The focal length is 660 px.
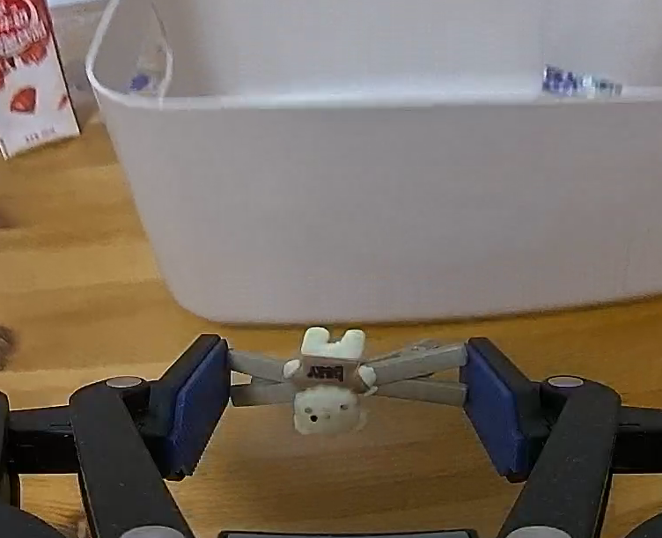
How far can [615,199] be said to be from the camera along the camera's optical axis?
0.21m

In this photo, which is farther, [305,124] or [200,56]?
[200,56]

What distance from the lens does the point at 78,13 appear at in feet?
1.75

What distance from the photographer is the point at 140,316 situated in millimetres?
285

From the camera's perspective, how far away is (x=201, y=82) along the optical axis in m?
0.36

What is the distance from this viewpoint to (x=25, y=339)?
27.6cm

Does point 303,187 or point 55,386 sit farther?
point 55,386

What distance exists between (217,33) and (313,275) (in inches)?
7.38

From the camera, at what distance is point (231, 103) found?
0.594ft

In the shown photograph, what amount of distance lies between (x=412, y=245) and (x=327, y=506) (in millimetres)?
97

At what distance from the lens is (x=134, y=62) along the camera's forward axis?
256 millimetres

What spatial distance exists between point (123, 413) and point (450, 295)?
173mm

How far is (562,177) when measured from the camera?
0.664ft

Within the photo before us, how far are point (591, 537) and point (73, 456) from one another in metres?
0.08

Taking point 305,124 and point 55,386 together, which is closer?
point 305,124

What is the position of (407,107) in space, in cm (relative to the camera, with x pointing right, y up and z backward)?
(2.1, 4.5, -17.9)

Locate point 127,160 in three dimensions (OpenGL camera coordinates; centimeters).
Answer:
(-6.8, 3.5, -21.0)

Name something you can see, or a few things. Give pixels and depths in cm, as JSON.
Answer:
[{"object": "small cream hair clip", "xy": [333, 391], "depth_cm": 14.5}, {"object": "red milk carton", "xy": [10, 46], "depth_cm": 33.2}, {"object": "beige plastic bin", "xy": [463, 182], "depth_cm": 20.3}]
